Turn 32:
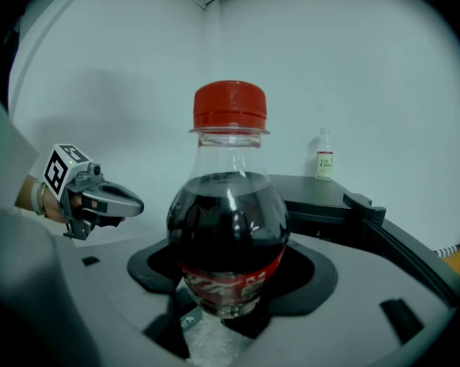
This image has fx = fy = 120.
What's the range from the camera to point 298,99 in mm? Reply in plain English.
Estimated at 399 mm.
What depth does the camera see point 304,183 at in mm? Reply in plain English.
Its depth is about 333 mm.
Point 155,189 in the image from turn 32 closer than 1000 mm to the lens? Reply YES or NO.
YES
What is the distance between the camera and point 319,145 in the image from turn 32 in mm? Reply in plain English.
About 395 mm from the camera.
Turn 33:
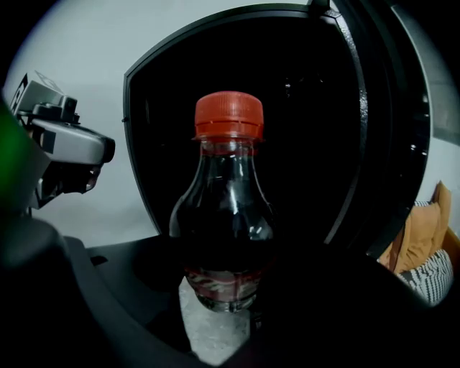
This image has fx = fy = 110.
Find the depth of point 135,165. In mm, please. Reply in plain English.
I'd say 187 mm.
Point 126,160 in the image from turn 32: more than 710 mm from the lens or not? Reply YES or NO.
NO
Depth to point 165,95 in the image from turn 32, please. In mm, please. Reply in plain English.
It's about 467 mm away.
